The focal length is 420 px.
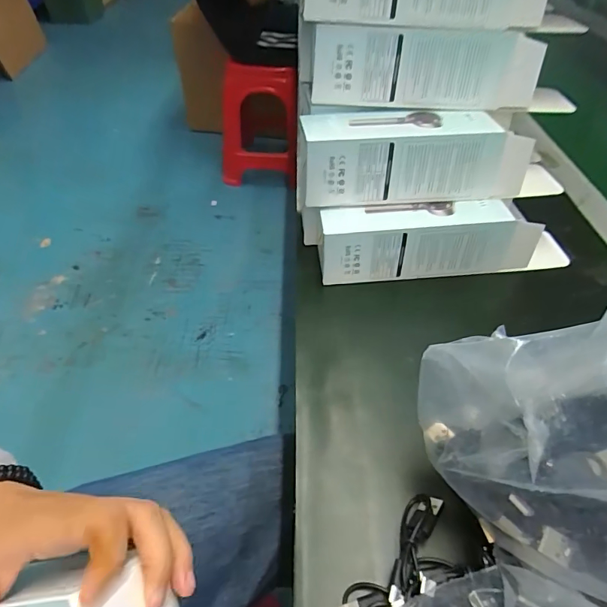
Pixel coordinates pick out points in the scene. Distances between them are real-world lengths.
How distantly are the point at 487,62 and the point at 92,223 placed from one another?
1688 mm

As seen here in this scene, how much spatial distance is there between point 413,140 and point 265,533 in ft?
1.413

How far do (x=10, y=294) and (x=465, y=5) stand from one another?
1.569 metres

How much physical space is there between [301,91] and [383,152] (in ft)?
0.462

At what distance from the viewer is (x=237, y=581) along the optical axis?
0.442 m

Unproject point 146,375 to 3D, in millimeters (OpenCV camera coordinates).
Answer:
(-452, 207, 1215)

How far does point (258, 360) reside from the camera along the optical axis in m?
1.247

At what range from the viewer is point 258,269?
153.4 centimetres

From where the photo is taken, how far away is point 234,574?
0.441 m

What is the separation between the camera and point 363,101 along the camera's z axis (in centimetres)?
36.5

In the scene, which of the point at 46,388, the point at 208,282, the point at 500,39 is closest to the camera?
the point at 500,39

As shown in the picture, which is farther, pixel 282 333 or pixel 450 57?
pixel 282 333

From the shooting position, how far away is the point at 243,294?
4.861 ft

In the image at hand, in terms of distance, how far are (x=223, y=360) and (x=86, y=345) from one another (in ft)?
1.354

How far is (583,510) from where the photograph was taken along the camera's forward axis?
17.6 cm

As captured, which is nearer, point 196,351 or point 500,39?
point 500,39

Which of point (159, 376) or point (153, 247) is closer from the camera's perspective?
point (159, 376)

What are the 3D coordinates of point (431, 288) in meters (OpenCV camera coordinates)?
(0.120, -0.014, 0.395)

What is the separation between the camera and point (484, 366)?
0.687 ft

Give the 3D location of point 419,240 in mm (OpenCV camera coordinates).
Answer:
(99, -54, 361)

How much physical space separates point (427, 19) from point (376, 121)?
8.2cm

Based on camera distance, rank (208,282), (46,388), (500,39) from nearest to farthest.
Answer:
(500,39)
(46,388)
(208,282)

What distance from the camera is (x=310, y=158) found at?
33.7cm
